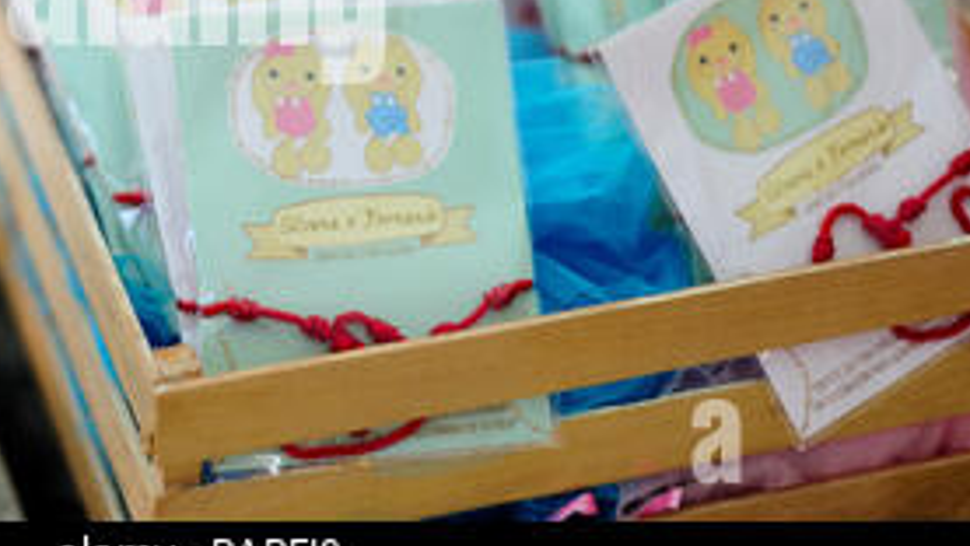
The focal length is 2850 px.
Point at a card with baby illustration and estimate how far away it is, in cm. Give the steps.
Pixel: (344, 187)
Opposite edges: (145, 47), (551, 421)
Size in pixels = sqrt((551 - 145)**2 + (421 - 47)**2) = 552 px
Real size ~ 13.7 cm
Distance = focal length * real size / size in pixels = 2850 * 13.7 / 552 = 70.7 cm
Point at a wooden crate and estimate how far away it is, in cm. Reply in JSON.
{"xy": [383, 386], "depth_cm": 67.8}
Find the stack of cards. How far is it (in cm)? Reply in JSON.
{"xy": [243, 54], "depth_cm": 70.3}
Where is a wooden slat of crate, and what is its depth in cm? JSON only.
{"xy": [64, 197], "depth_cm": 74.0}
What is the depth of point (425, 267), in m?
0.704
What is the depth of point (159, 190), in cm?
70.7
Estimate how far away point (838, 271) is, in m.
0.709
